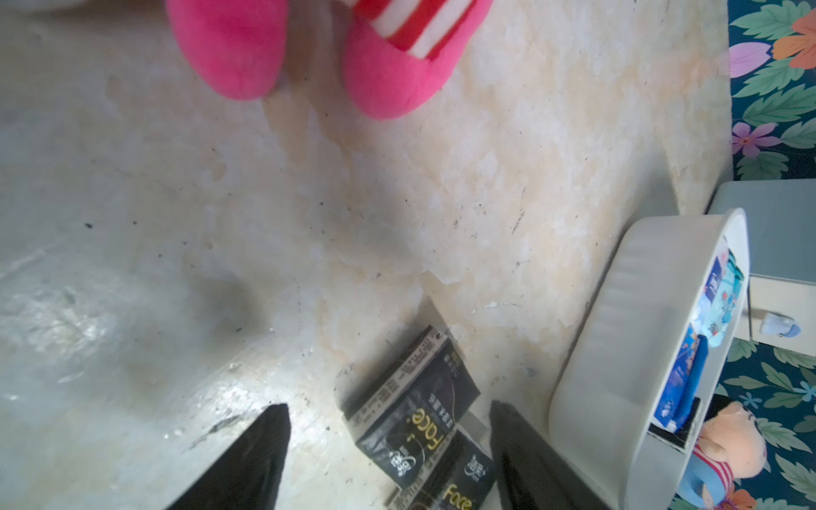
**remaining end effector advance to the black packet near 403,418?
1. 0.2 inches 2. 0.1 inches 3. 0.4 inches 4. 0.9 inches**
4

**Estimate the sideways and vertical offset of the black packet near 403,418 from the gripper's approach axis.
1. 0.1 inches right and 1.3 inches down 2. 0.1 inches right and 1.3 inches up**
1

